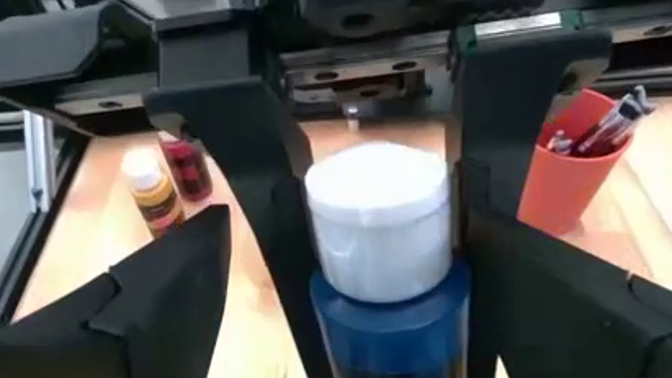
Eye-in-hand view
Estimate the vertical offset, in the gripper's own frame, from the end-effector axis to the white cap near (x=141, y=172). You'd move 4.6 inches down.
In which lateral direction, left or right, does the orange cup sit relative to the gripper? Should be right.
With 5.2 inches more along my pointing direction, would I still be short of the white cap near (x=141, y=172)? yes
